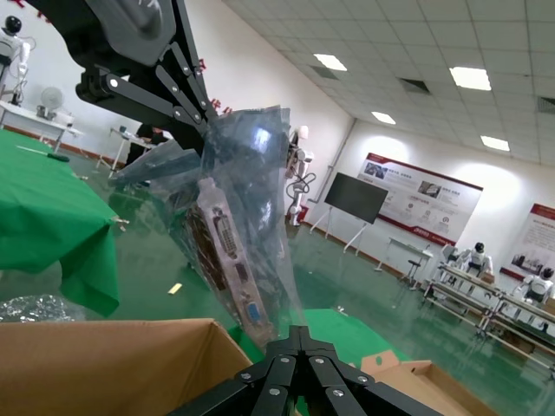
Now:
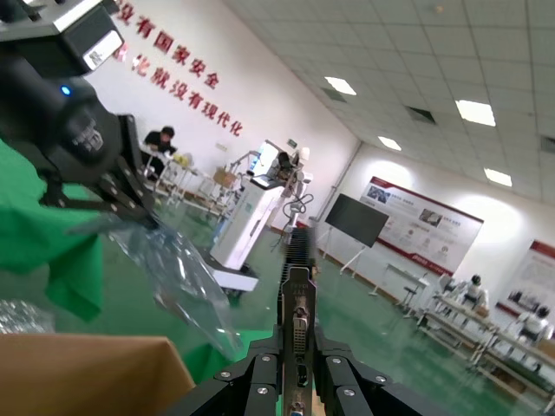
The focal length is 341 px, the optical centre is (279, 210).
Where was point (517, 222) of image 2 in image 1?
[516, 187]
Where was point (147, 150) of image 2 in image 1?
[141, 142]
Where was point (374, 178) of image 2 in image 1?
[370, 154]
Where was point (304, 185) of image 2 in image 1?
[306, 164]
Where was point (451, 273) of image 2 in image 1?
[453, 243]
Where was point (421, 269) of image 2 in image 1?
[423, 241]
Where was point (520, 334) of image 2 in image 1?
[526, 296]
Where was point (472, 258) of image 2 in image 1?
[473, 226]
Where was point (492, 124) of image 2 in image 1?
[488, 88]
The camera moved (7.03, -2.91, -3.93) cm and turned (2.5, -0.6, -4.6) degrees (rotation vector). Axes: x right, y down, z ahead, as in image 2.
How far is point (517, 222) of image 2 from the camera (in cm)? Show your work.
Same point in image 1: (516, 187)
Lens distortion: small
Without the rotation = (516, 187) rotated by (-2.5, 0.6, 4.6) degrees = (522, 221)
Parallax in x = 522 - 517 = 5 px, too small to triangulate
Estimated depth ≈ 722.5 cm
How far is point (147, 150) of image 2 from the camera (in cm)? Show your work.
Same point in image 1: (141, 142)
Lens distortion: small
Without the rotation = (141, 142) rotated by (-2.5, 0.6, 4.6) degrees = (151, 147)
Parallax in x = 151 - 147 = 4 px, too small to triangulate
Estimated depth ≈ 619.6 cm
